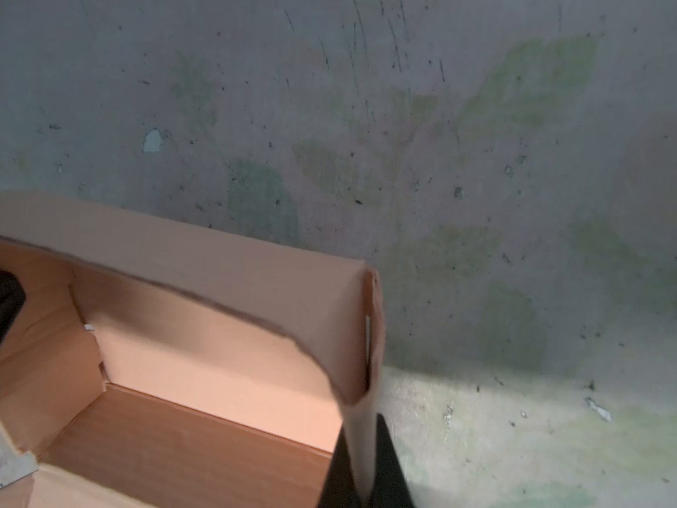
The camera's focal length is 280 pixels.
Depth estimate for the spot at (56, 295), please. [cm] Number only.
13.5
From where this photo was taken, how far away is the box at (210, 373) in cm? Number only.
13.3
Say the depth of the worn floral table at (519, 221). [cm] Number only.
11.0
